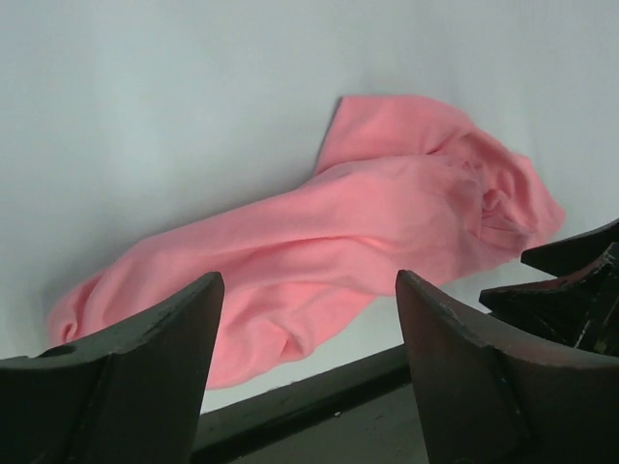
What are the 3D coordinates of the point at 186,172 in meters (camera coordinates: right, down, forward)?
(-0.088, -0.044, 0.263)

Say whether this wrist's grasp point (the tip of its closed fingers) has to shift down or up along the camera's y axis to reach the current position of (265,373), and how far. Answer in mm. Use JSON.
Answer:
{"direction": "down", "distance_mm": 86}

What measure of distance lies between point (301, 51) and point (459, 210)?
20.2 cm

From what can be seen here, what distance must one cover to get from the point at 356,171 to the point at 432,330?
0.203m

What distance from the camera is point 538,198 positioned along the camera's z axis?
433 mm

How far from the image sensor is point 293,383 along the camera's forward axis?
29.2cm

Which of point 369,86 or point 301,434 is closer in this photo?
point 301,434

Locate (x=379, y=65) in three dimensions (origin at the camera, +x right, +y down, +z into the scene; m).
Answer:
(0.062, -0.158, 0.349)

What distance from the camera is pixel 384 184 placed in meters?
0.304

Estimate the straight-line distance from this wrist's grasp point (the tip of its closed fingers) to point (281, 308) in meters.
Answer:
0.112

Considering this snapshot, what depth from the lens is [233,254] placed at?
246mm

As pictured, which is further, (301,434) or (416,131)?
(416,131)

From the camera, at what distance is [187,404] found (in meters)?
0.106

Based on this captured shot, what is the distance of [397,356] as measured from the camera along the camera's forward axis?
0.344 m

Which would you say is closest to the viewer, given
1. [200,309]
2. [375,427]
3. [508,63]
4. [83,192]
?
[200,309]

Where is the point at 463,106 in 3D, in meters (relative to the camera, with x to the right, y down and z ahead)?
(0.160, -0.136, 0.399)

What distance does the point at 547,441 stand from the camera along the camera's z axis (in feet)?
0.194

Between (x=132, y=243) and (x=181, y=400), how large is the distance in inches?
6.66

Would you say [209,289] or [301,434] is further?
[301,434]

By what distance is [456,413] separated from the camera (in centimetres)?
8.9

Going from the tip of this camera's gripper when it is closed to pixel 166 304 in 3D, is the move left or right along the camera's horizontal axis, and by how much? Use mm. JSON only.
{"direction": "left", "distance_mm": 39}

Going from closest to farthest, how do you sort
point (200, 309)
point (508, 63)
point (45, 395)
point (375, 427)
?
point (45, 395)
point (200, 309)
point (375, 427)
point (508, 63)

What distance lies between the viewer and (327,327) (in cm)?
29.2

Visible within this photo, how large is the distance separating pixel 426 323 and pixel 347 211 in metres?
0.172

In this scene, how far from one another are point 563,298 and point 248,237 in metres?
0.234

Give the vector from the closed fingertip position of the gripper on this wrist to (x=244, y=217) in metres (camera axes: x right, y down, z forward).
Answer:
(-0.044, -0.029, 0.104)

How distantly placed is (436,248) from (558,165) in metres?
0.261
